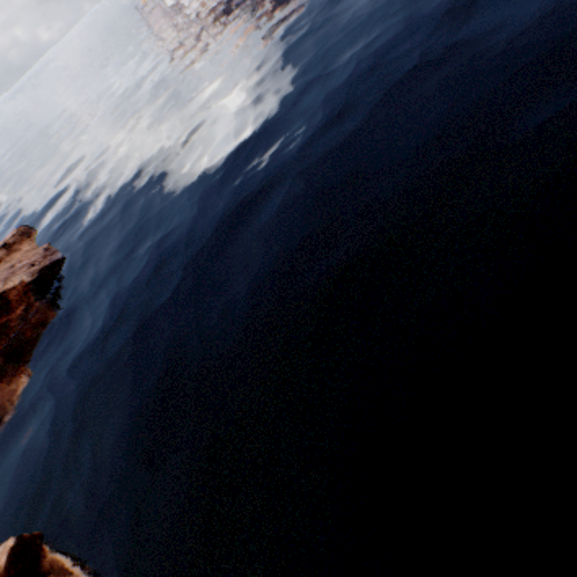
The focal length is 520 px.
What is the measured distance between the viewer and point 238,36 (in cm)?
6018

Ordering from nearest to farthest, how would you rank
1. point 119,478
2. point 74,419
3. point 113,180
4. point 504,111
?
1. point 504,111
2. point 119,478
3. point 74,419
4. point 113,180

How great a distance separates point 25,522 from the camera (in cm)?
2825

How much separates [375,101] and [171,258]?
16.5 m

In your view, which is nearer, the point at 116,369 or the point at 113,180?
the point at 116,369

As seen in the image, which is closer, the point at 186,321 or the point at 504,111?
the point at 504,111

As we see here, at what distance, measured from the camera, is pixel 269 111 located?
39.7 m

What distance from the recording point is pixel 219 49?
62.3m

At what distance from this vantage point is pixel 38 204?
7321 cm

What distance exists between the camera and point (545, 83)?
68.4ft

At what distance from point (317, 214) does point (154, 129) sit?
38.4 m

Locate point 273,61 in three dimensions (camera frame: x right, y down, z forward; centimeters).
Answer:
(-134, -2093, 4653)

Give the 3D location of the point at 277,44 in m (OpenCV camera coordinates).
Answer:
(-0.95, -23.46, 48.50)

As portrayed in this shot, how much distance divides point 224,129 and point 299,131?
11.8 m

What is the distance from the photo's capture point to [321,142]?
3110 cm

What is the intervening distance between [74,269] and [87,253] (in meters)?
1.71

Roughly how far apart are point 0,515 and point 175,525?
14.4 m

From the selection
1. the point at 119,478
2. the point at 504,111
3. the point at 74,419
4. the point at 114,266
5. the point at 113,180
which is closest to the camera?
the point at 504,111

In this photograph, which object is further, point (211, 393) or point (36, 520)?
point (36, 520)

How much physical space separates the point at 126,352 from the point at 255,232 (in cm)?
1016

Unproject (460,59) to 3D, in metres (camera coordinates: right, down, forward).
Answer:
(9.29, -12.42, 26.34)

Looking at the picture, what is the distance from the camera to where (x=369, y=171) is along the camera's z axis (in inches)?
1022

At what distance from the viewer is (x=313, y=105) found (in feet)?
115
